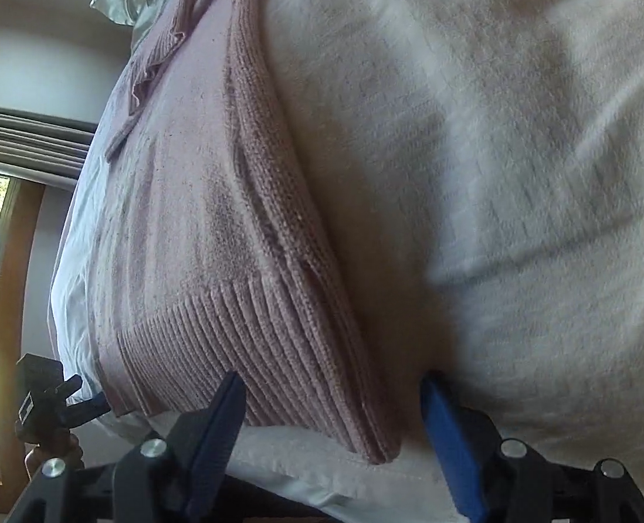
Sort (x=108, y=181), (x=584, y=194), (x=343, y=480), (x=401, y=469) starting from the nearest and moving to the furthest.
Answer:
(x=584, y=194), (x=401, y=469), (x=343, y=480), (x=108, y=181)

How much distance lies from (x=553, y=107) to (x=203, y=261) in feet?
0.47

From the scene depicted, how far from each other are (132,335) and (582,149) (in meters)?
0.27

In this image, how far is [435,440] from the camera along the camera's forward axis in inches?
3.64

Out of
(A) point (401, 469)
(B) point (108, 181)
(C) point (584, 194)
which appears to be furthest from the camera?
(B) point (108, 181)

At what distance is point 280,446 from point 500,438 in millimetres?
146

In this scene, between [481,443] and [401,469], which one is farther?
[401,469]

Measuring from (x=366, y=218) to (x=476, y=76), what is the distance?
0.05 meters

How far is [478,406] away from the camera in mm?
95

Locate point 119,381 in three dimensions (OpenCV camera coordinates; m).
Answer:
(-0.203, 0.114, 0.302)

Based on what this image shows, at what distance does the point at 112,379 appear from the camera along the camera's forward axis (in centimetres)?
32.1

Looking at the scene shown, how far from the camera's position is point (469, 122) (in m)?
0.08

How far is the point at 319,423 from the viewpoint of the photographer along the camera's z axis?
0.422ft

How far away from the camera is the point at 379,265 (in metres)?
0.11

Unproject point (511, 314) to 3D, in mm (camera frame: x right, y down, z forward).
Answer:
(49, 13, 83)

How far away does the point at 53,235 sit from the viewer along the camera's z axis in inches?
50.58

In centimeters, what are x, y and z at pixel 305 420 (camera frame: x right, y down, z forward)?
(-0.7, 6.4, 13.7)

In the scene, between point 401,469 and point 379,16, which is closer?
point 379,16

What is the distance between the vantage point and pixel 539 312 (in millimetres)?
77

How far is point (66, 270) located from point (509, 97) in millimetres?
810

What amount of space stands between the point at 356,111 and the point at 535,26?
2.36 inches

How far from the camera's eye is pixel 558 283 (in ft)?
0.24

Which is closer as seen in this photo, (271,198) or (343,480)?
(271,198)
